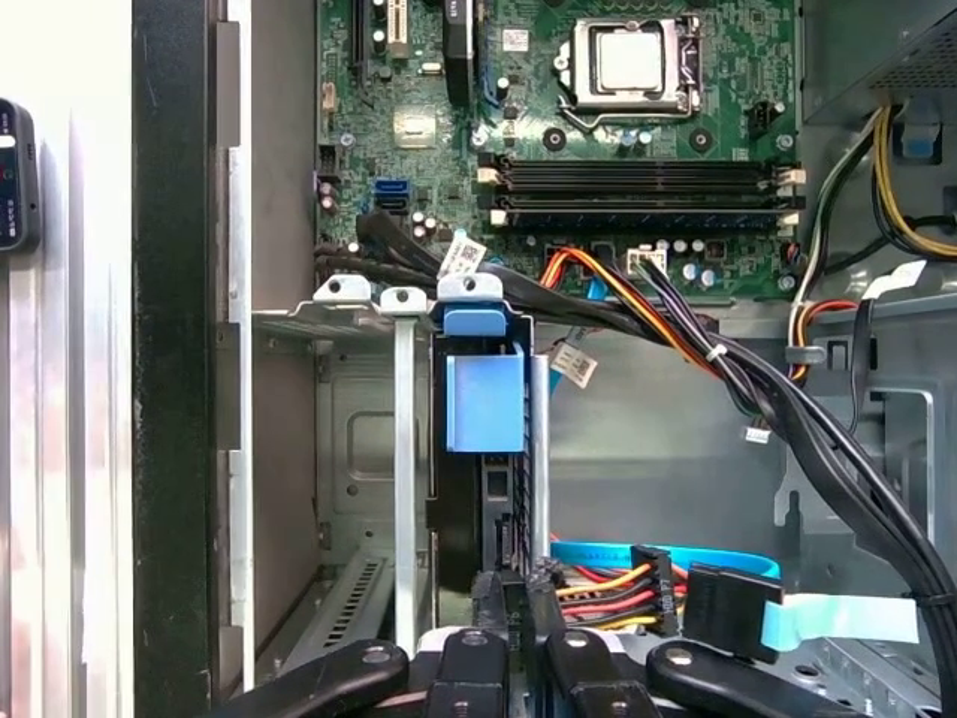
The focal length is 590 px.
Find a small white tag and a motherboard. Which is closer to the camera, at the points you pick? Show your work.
Small white tag: at (570, 359), depth ≈ 26.6 cm
Motherboard: at (622, 130), depth ≈ 30.2 cm
Comparison: 26.6 < 30.2
Closer to the camera: small white tag
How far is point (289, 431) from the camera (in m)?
0.261
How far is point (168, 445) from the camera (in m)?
0.141
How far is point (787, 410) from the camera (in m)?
0.227
